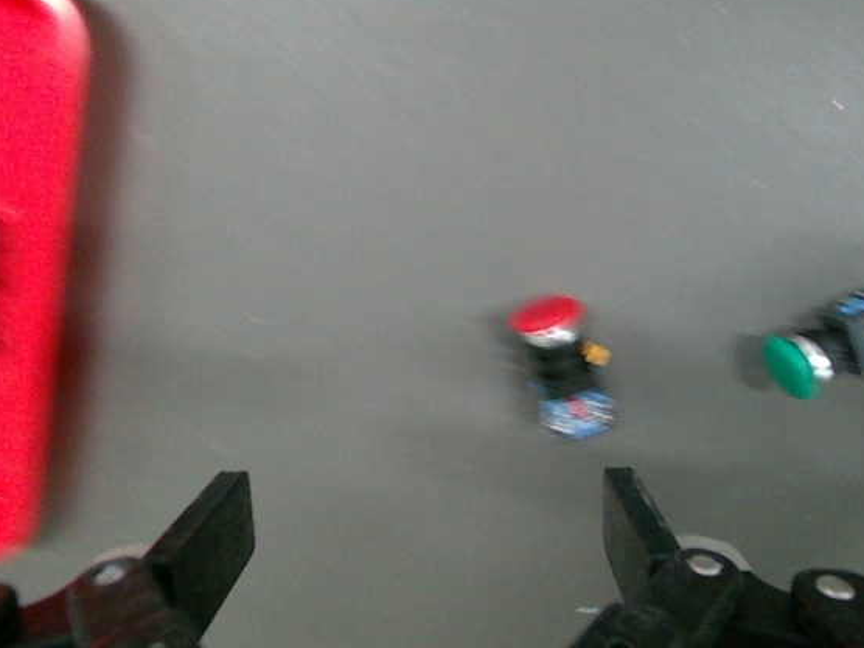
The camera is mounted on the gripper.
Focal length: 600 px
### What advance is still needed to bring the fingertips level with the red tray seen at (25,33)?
16.6 cm

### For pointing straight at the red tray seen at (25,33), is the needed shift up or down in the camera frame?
Up

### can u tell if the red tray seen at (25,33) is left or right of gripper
Left

